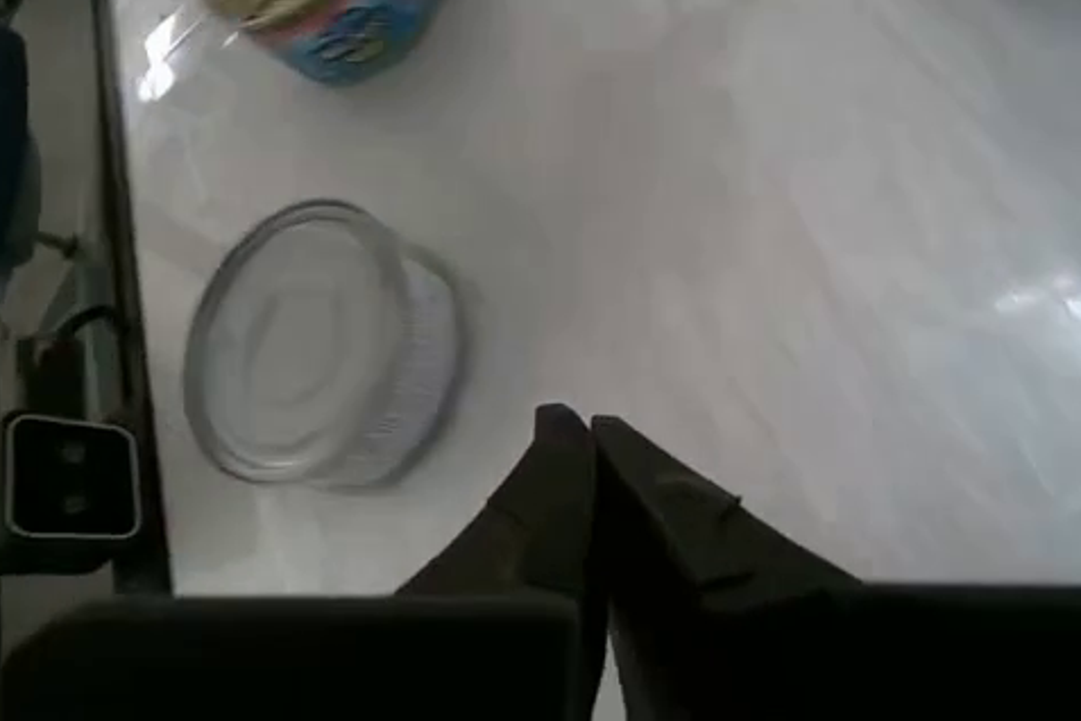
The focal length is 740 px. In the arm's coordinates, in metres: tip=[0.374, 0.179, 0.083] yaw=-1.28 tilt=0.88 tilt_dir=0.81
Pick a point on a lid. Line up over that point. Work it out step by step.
Lid: pixel (295, 338)
Spot straight below the gripper: (739, 506)
Offset right in the picture: about -0.110 m
Offset up in the picture: about 0.048 m
Picture right, in the arm's axes = (cos(yaw), sin(yaw)) = (cos(-1.28), sin(-1.28)) = (0.287, -0.958)
Picture up, in the arm's axes = (-sin(yaw), cos(yaw)) = (0.958, 0.287)
Move = offset right * picture right + offset up * picture up = -0.110 * (0.287, -0.958) + 0.048 * (0.958, 0.287) = (0.014, 0.119) m
Target = tip + move = (0.374, 0.179) + (0.014, 0.119) = (0.388, 0.298) m
Distance to move = sqrt(0.014^2 + 0.119^2) = 0.120 m
Lined up before moving (within 0.02 m)? 0.120 >= 0.02, so no
